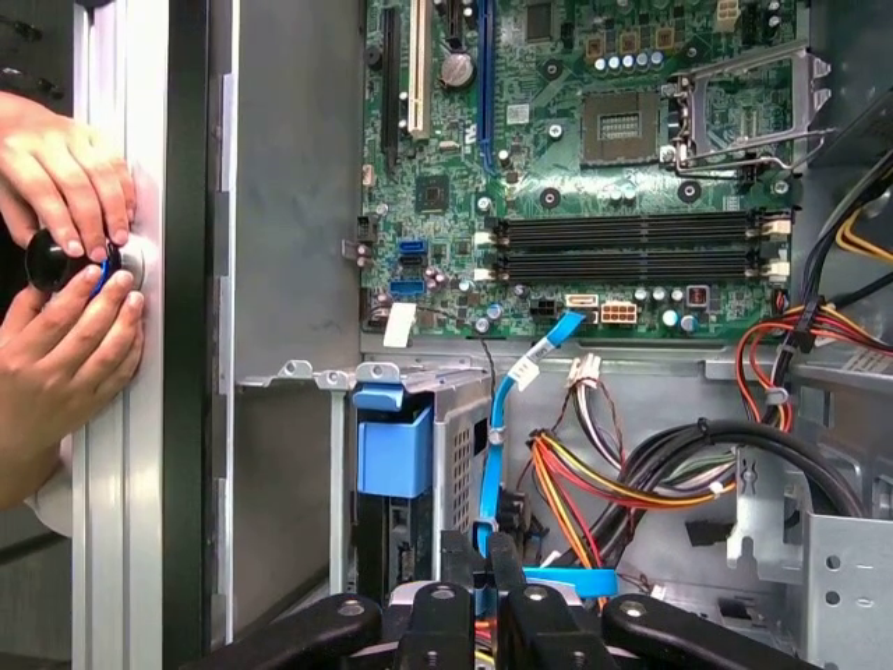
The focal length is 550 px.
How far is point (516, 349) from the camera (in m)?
0.336
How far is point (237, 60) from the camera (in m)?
0.207
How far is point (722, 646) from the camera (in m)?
0.092
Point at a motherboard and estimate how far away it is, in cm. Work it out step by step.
Location: (563, 157)
Endpoints: (363, 164), (794, 171)
Size in the image = √((794 − 363)² + (171 − 164)²) = 431 px
Real size ≈ 24.4 cm
Depth = focal length × real size ÷ size in the image = 550 × 24.4 ÷ 431 = 31.1 cm
